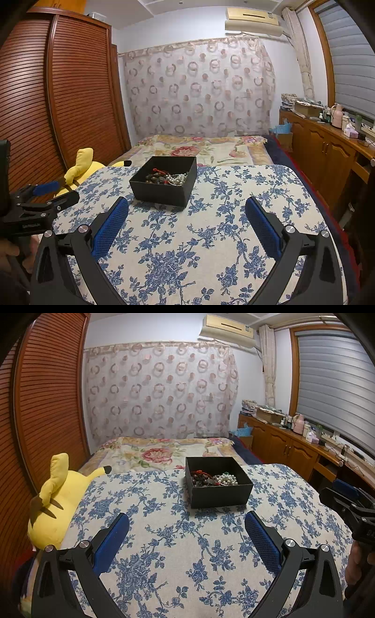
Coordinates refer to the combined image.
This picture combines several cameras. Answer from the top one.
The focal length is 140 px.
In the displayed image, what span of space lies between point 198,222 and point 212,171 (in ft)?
0.610

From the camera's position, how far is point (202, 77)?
72.90 inches

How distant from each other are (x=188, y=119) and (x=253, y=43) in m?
1.631

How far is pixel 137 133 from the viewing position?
2.387m

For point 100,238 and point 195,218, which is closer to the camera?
point 100,238

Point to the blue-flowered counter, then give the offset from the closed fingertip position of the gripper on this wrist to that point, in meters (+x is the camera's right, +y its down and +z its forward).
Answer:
[210, 234], offset (0.041, 0.096, 0.094)

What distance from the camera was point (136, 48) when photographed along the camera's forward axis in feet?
5.734

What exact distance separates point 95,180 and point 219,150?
1.012m

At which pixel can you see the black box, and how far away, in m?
(164,188), 0.282 m

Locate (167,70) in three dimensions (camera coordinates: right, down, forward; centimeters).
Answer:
(-28.2, -130.9, 187.2)

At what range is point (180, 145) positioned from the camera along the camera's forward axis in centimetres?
142.0

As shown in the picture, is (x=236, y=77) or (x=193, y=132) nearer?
(x=236, y=77)

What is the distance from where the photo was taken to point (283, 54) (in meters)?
1.405

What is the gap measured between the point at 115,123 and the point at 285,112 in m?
2.172

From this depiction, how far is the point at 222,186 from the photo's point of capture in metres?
0.342

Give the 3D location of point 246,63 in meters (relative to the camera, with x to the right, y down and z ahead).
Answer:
(0.864, -1.367, 1.624)

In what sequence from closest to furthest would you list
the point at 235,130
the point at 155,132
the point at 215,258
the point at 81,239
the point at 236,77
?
1. the point at 81,239
2. the point at 215,258
3. the point at 236,77
4. the point at 235,130
5. the point at 155,132

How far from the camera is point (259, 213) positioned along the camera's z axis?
0.268 ft

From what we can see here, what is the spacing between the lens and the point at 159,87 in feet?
6.570

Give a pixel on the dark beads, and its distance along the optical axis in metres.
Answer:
[155, 178], 0.343 metres
